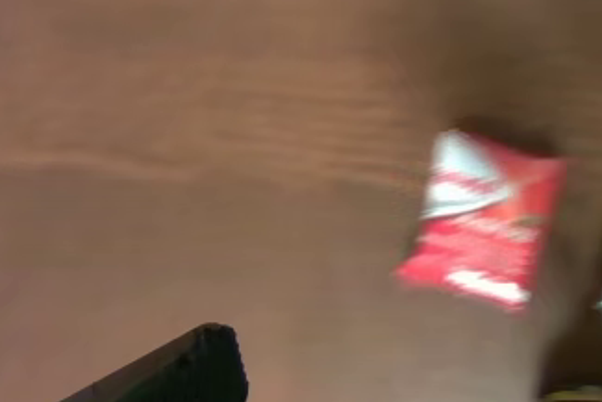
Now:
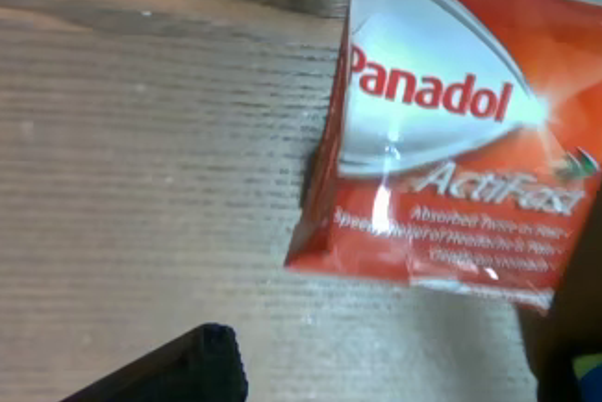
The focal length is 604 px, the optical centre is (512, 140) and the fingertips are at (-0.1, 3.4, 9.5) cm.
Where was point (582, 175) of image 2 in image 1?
[531, 223]
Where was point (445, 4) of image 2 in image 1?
[473, 151]
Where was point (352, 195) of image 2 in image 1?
[428, 226]
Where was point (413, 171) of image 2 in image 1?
[455, 215]
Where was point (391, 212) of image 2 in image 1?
[444, 234]
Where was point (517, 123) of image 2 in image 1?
[500, 197]
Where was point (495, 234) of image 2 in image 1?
[491, 250]
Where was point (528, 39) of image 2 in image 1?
[506, 164]
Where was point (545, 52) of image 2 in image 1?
[513, 169]
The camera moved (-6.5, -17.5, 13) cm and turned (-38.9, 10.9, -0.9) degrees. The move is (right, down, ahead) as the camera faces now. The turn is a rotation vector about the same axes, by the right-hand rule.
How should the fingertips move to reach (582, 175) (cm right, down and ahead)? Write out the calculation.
Match in image 1: (531, 223)
Lens distortion: small
Corrected for the turn = (531, 223) rotated by (38.9, -10.9, 0.9) degrees = (406, -228)
Parallax in y = -228 - 175 = -403 px
Pixels from centre = -228 - 140 = -368 px
Depth = (focal length · move down - pixels from centre · move ahead) / parallax = (604 · (-17.5) - (-368) · 13) / (-403) = (-10570 - (-4784)) / (-403) = -5786 / (-403) = 14.4 cm
Right of the camera = (x - centre x) · depth / focal length = (582 - 512) · 14.4 / 604 = 1.7 cm
Down from the camera = (y - centre y) · depth / focal length = (175 - 140) · 14.4 / 604 = 0.8 cm
Offset = (right, down, depth) - fingertips = (1.7, 0.8, 14.4) - (-0.1, 3.4, 9.5) = (1.8, -2.6, 4.9) cm
Between the fingers? no
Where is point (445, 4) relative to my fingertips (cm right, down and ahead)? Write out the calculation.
Match in image 1: (473, 151)
Lens distortion: small
Corrected for the turn = (473, 151) rotated by (38.9, -10.9, 0.9) degrees = (326, -343)
Parallax in y = -343 - 4 = -347 px
Pixels from centre = -343 - 140 = -483 px
Depth = (focal length · move down - pixels from centre · move ahead) / parallax = (604 · (-17.5) - (-483) · 13) / (-347) = (-10570 - (-6279)) / (-347) = -4291 / (-347) = 12.4 cm
Right of the camera = (x - centre x) · depth / focal length = (445 - 512) · 12.4 / 604 = -1.4 cm
Down from the camera = (y - centre y) · depth / focal length = (4 - 140) · 12.4 / 604 = -2.8 cm
Offset = (right, down, depth) - fingertips = (-1.4, -2.8, 12.4) - (-0.1, 3.4, 9.5) = (-1.3, -6.2, 2.9) cm
Between the fingers? no
